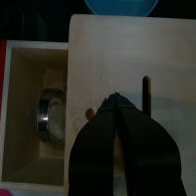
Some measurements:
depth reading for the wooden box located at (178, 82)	125 mm
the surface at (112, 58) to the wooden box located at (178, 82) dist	56 mm
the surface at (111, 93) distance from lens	127 mm
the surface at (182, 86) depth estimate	124 mm
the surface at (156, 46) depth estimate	126 mm
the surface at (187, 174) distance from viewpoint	123 mm
